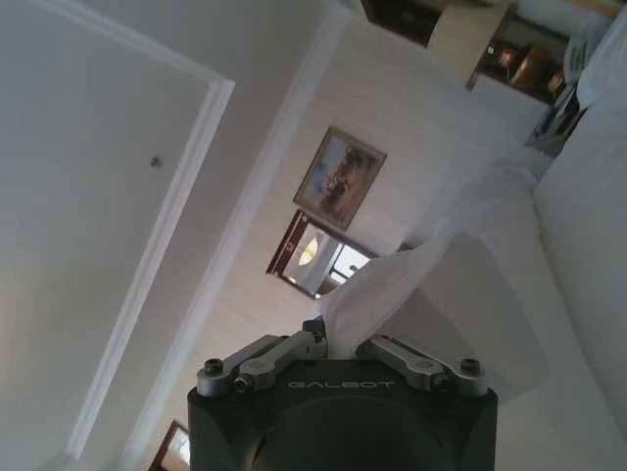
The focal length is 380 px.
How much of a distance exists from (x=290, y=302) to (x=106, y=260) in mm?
1832

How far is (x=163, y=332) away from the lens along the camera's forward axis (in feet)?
13.030

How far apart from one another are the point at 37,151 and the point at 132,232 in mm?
1057

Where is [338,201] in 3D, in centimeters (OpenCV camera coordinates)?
(28.1, -34.7, 367.1)

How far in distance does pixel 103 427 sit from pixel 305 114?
375.7 cm

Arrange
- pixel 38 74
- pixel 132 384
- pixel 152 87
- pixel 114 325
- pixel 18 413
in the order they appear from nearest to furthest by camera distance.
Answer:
pixel 38 74 < pixel 152 87 < pixel 18 413 < pixel 114 325 < pixel 132 384

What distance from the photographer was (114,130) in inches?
87.46

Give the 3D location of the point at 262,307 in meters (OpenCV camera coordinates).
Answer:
(-0.499, 0.738, 4.083)

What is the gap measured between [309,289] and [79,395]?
2.286 m

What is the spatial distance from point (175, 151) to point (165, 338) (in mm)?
2208

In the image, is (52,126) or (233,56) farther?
(233,56)

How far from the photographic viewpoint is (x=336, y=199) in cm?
367.4

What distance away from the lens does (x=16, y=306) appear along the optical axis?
226.2 cm

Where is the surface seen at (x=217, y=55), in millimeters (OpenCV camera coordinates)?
(-593, -1190, 2488)

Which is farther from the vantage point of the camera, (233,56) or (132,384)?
(132,384)

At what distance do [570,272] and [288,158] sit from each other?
10.370 feet

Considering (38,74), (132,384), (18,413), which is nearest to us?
(38,74)

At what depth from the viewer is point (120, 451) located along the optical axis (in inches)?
184.55

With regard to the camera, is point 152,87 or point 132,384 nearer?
point 152,87

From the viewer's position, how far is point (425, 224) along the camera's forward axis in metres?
3.462

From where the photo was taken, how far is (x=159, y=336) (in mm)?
3917

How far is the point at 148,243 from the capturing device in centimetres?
311.7

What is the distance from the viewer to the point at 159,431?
471.3cm
